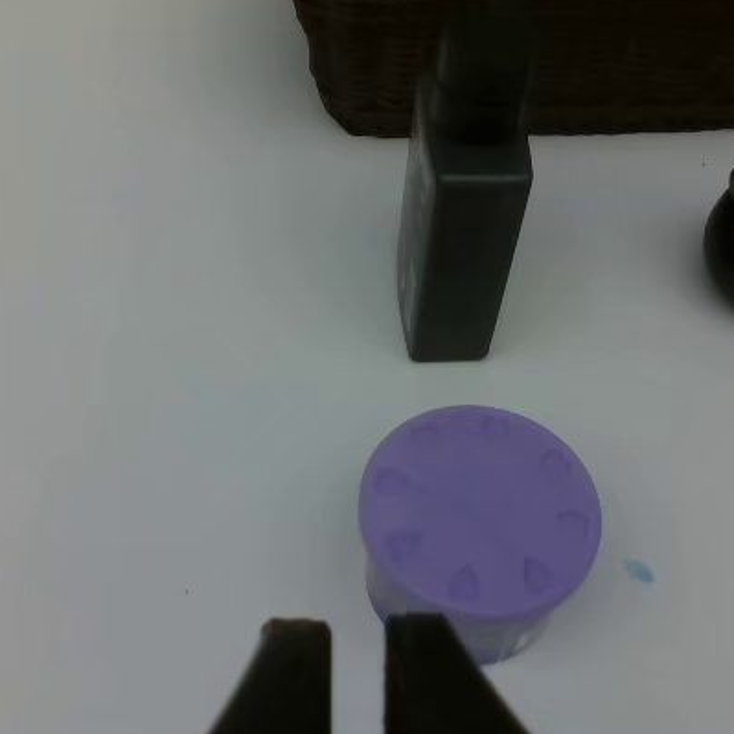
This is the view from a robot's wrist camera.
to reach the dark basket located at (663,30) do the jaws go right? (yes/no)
Yes.
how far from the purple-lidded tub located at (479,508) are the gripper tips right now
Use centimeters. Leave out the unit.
23
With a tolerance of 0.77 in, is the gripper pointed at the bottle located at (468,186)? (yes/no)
No.
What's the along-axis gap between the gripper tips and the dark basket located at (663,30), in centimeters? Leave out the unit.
38
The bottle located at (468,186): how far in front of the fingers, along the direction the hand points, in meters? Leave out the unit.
0.26
